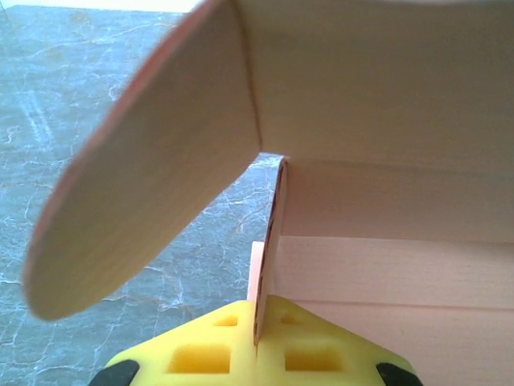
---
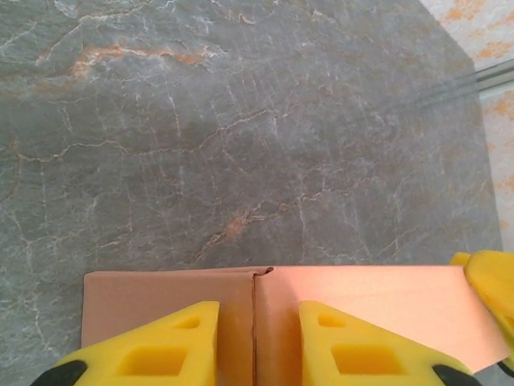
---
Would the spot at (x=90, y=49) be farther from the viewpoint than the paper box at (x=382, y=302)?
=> Yes
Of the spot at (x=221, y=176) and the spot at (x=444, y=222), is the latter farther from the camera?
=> Yes
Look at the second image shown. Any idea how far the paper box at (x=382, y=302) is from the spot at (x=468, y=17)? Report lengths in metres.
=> 0.59 meters
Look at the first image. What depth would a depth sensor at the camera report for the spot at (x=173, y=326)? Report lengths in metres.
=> 0.17 meters
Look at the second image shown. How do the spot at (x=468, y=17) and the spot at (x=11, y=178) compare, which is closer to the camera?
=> The spot at (x=11, y=178)
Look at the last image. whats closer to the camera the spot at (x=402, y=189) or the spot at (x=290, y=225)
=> The spot at (x=290, y=225)
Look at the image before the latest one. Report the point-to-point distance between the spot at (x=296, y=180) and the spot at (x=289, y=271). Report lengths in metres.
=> 0.07 meters
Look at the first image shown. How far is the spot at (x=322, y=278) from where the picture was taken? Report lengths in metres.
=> 0.17 meters
